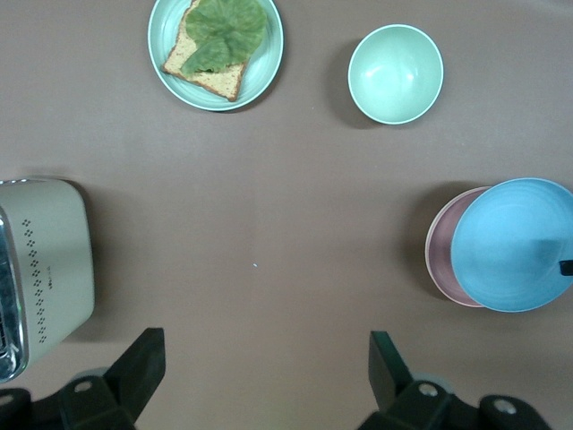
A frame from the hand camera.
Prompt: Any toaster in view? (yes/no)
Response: Yes

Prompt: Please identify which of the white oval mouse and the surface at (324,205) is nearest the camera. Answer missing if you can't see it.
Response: missing

